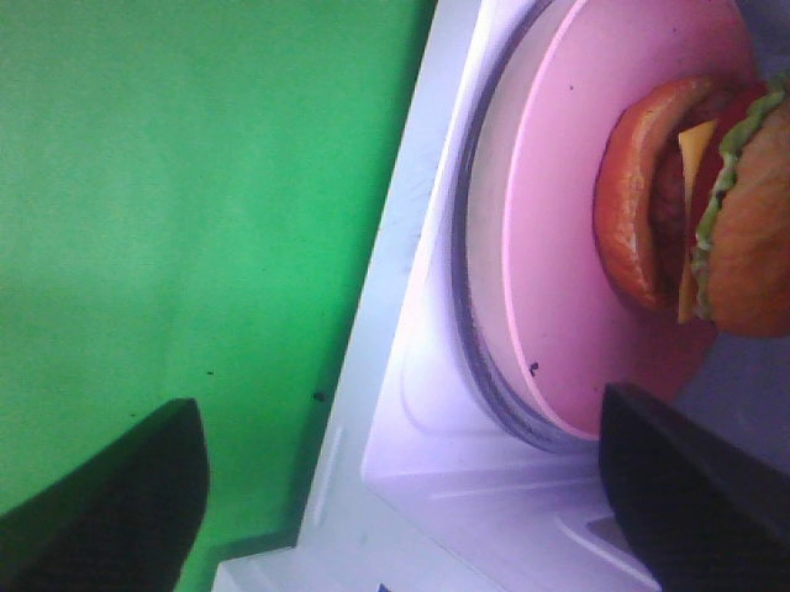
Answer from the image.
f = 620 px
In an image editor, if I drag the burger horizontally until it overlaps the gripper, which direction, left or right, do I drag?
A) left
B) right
A) left

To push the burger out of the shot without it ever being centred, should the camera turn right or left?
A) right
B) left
B) left

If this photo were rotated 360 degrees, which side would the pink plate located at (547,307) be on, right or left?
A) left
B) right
B) right

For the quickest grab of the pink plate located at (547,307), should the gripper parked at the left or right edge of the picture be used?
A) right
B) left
A) right

